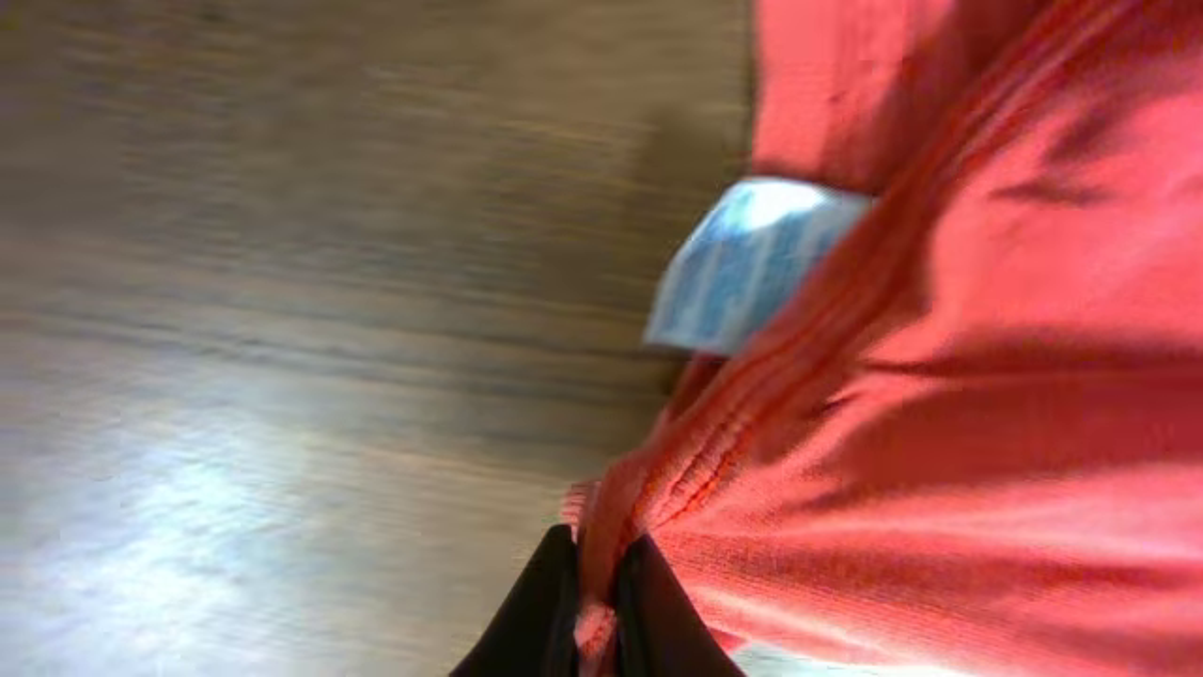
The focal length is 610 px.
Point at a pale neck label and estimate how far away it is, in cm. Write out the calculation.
Position in the image: (754, 264)
Edge pixels: (668, 345), (811, 183)
Size in the image = √((811 − 668)² + (345 − 183)²) = 216 px
Real size ≈ 4.1 cm
Depth = focal length × real size ÷ size in the image = 610 × 4.1 ÷ 216 = 11.6 cm
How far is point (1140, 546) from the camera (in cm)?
12.7
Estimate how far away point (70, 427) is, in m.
0.132
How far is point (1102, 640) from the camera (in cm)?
13.4
